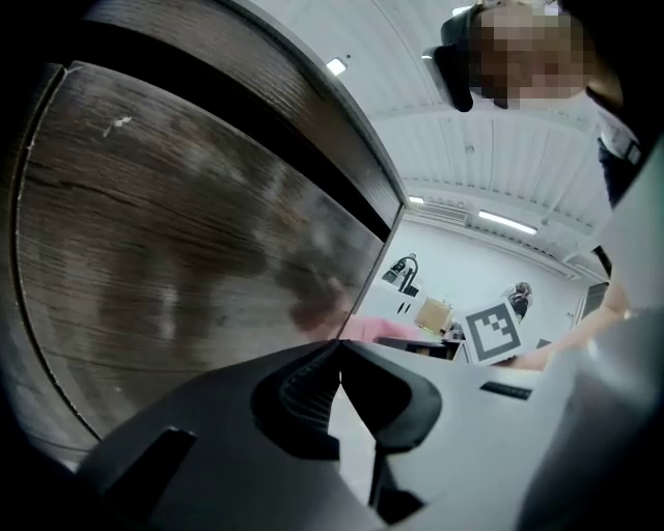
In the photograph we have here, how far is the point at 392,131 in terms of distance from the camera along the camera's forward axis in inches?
82.67

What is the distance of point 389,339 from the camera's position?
0.669 ft

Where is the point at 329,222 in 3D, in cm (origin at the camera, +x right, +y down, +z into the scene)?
(-0.5, -4.2, 15.2)

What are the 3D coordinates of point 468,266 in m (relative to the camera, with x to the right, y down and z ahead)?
(3.246, 0.039, 3.121)

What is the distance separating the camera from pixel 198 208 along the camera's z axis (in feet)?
0.246

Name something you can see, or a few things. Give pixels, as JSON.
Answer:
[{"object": "cabinet door", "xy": [177, 227]}]

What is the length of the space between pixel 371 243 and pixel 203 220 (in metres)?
0.193

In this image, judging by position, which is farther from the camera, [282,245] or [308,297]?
[308,297]

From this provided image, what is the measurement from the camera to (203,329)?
0.330 ft

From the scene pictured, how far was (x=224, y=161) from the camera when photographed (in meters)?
0.074

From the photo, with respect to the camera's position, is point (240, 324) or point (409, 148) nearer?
point (240, 324)

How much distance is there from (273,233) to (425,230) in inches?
187.96

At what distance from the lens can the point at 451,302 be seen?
3.214 m

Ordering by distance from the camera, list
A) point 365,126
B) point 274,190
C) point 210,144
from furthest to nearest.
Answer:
point 365,126
point 274,190
point 210,144

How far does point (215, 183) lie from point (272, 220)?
0.155 ft

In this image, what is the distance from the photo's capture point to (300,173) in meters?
0.112

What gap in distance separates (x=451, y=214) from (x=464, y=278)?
1.593 meters

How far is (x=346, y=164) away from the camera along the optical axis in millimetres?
132
